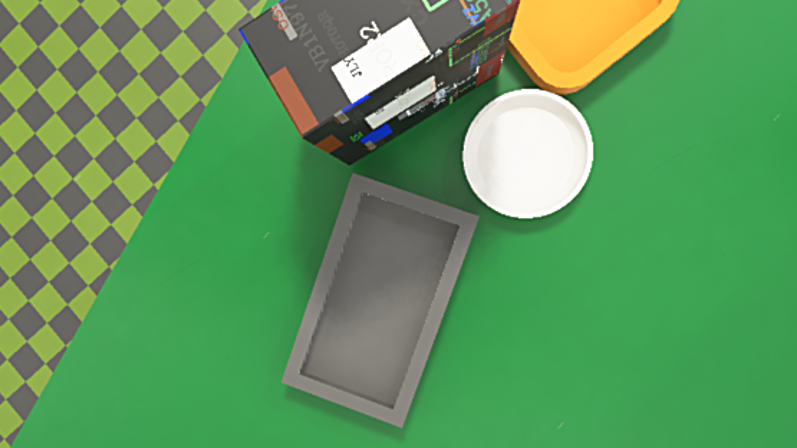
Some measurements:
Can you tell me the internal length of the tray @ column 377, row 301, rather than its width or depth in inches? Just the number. 3.6
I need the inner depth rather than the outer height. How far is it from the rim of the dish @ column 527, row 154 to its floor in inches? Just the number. 0.3
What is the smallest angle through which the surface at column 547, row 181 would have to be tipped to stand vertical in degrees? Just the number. 90
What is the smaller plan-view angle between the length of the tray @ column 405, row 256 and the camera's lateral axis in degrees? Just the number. 71
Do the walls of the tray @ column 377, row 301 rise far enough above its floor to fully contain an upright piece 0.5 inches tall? No.
